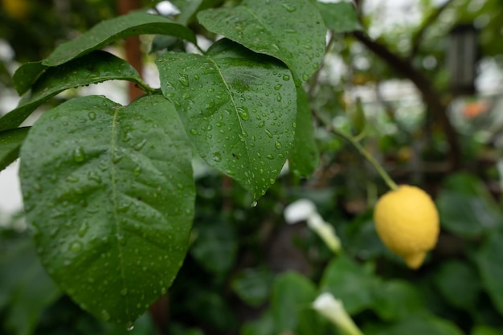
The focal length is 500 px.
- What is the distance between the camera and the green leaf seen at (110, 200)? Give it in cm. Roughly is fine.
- 27 centimetres
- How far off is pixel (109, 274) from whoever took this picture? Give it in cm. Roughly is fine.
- 28 centimetres
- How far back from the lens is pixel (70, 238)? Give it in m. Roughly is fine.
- 0.27 metres
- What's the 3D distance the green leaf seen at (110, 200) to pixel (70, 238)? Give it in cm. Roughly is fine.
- 3 centimetres
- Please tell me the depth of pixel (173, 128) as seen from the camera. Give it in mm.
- 285 millimetres
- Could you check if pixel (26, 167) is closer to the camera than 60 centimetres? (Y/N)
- Y
